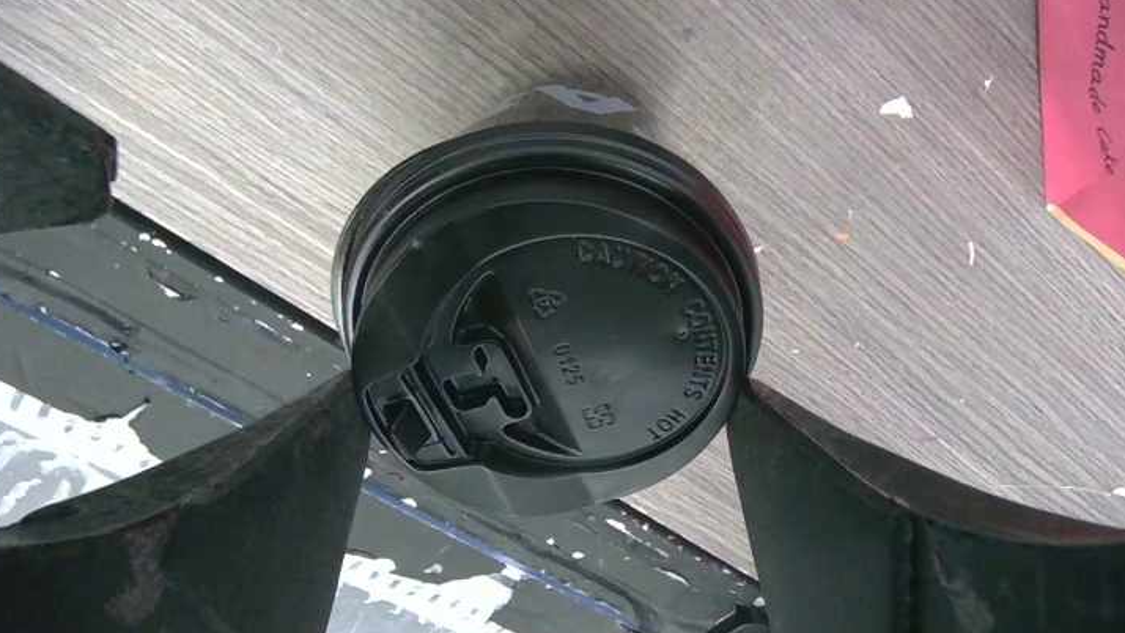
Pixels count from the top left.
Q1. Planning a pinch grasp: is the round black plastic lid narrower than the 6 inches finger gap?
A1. yes

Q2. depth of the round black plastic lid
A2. approx. 4.9 inches

